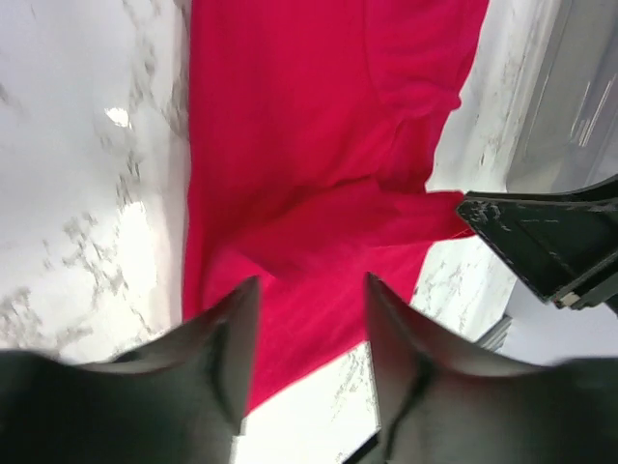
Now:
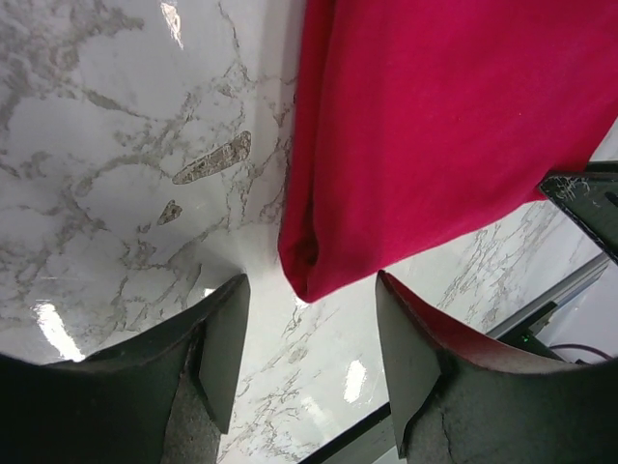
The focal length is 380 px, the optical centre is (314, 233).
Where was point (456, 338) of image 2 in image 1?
on the gripper
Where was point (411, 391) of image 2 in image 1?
on the gripper
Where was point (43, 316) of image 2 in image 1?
out of view
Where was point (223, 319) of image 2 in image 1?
on the gripper
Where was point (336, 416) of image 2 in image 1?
out of view
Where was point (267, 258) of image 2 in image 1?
hidden
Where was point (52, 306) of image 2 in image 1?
out of view
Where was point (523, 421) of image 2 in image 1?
on the gripper
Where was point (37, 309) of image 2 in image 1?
out of view
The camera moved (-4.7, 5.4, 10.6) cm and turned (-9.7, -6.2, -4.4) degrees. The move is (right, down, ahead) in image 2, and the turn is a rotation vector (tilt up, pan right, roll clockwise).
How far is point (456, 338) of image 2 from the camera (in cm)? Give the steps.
Match in image 1: it moves with the camera, so can't triangulate
Depth by eye ~ 8.3 cm
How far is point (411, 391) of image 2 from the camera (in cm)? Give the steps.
Match in image 1: it moves with the camera, so can't triangulate
Depth by eye ~ 9.2 cm
